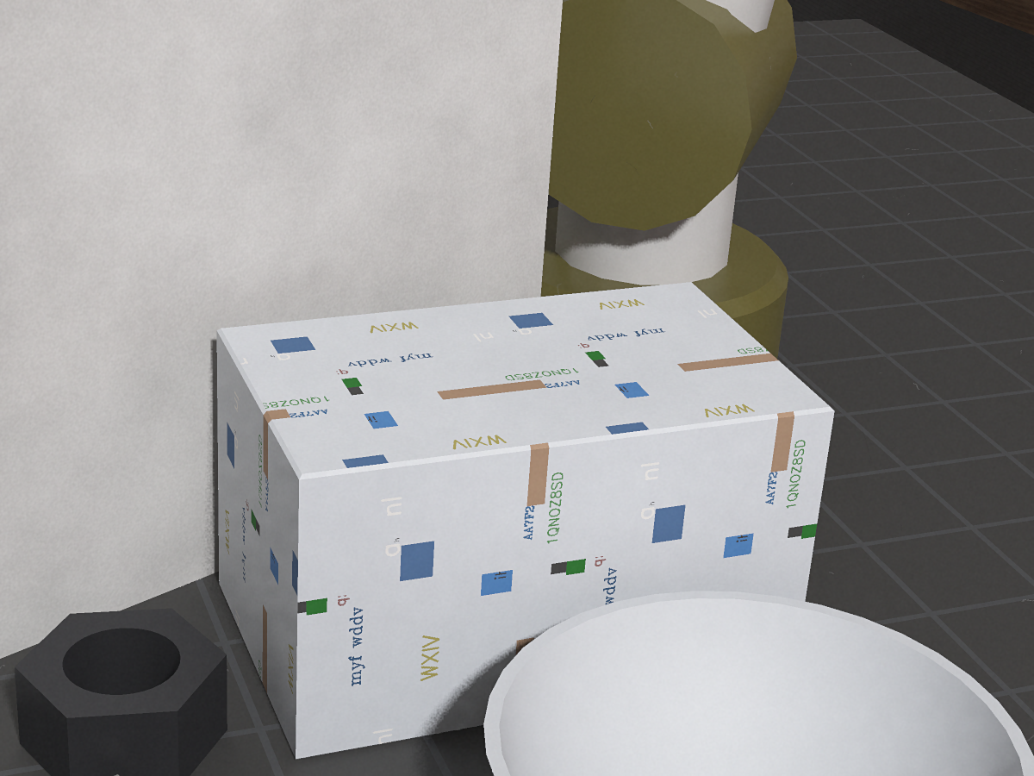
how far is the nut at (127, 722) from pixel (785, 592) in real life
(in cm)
15
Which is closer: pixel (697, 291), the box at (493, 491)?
box at (493, 491)
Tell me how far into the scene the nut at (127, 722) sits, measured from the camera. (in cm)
39
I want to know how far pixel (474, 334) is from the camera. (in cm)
44
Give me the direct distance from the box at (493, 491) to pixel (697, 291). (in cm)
10
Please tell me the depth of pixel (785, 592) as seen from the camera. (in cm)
44
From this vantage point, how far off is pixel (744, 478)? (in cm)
42
